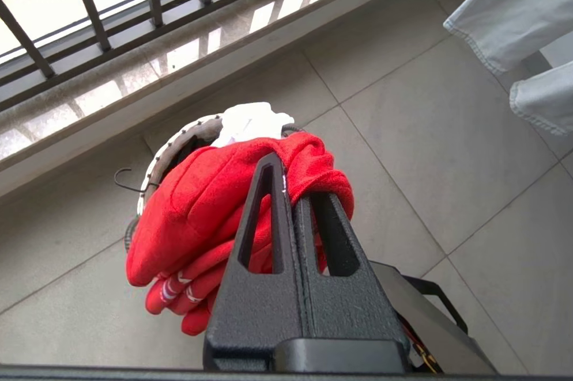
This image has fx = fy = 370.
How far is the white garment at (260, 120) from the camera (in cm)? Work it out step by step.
Actual size ≈ 15.1 cm
Endpoints: (223, 126), (291, 116)
Size in the image = √((291 - 223)² + (126 - 116)²) = 69 px
Depth = focal length × actual size / size in the image = 370 × 15.1 / 69 = 81.0 cm
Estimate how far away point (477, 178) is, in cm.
132.6
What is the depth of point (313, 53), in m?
1.271
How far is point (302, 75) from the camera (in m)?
1.251
